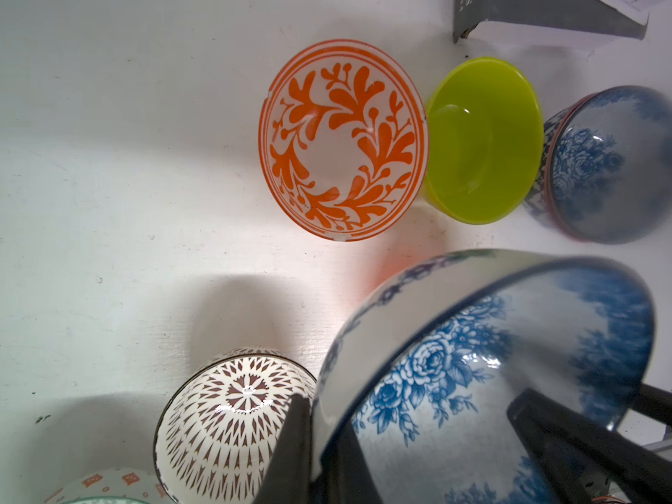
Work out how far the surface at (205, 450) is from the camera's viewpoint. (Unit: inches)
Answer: 8 in.
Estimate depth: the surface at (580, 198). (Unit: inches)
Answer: 10 in.
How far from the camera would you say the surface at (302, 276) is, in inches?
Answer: 10 in.
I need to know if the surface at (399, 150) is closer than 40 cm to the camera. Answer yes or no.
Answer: Yes.
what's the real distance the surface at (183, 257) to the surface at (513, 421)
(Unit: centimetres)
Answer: 22 cm.
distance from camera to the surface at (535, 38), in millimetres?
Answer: 249 mm.
